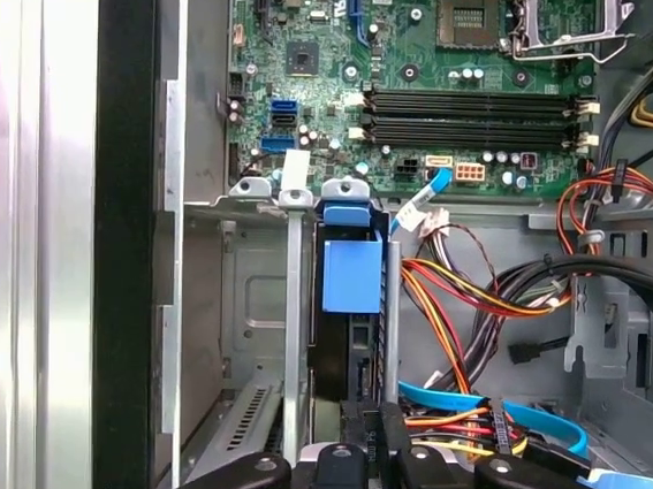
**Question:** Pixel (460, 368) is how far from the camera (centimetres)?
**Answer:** 25.3 centimetres, roughly.

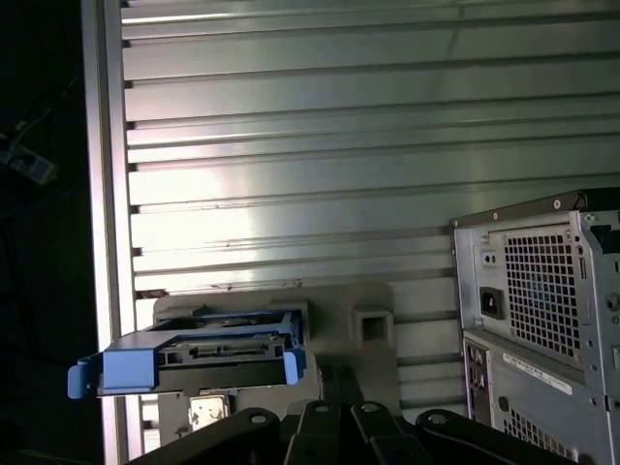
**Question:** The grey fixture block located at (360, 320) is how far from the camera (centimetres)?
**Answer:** 31.3 centimetres, roughly.

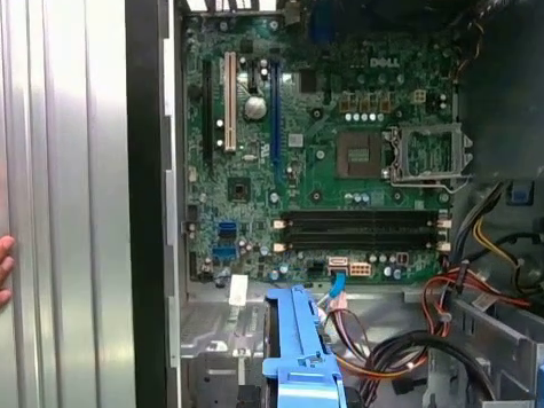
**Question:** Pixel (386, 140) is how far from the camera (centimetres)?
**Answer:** 41.8 centimetres, roughly.

